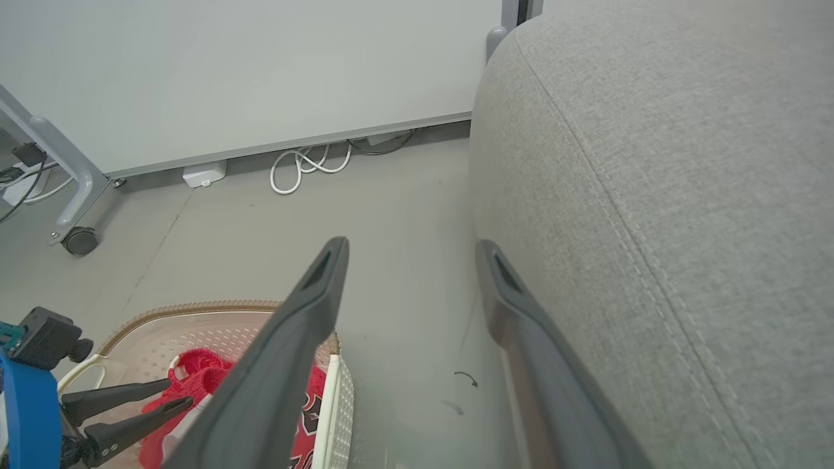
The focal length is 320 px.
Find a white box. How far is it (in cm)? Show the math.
Pixel: (203, 176)
Edge pixels: (183, 179), (225, 171)
Size in pixels = √((225 - 183)² + (179 - 171)²) = 43 px
True size ≈ 9.7 cm
Distance from the camera = focal length × true size / size in pixels = 320 × 9.7 / 43 = 72.2 cm
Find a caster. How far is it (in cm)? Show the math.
Pixel: (78, 241)
Edge pixels: (69, 252), (92, 229)
Size in pixels = √((92 - 69)² + (252 - 229)²) = 33 px
True size ≈ 6.6 cm
Distance from the camera = focal length × true size / size in pixels = 320 × 6.6 / 33 = 64.0 cm
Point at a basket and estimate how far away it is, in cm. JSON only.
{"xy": [195, 309], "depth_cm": 35.9}
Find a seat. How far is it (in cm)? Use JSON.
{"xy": [652, 195], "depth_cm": 14.8}
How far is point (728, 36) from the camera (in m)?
0.20
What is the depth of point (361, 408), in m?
0.42
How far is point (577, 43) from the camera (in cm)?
24.9
